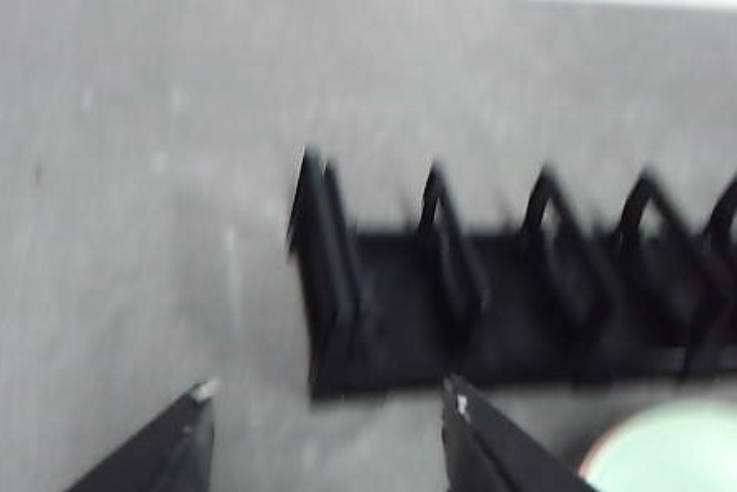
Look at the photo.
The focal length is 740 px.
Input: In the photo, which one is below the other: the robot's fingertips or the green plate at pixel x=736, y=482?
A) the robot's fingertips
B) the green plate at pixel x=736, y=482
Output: B
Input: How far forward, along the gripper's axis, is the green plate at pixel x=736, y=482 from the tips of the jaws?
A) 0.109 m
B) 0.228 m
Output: B
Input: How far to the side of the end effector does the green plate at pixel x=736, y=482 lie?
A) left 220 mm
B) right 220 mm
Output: B
